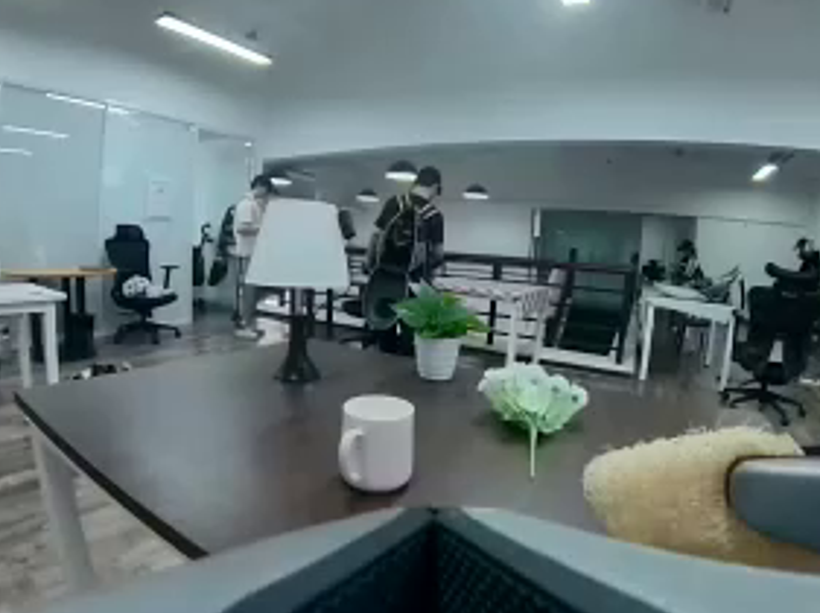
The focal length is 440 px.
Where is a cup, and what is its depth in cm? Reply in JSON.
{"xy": [372, 445], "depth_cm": 46.0}
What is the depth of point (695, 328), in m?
3.596
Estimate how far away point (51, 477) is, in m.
0.599
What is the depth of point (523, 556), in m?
0.082
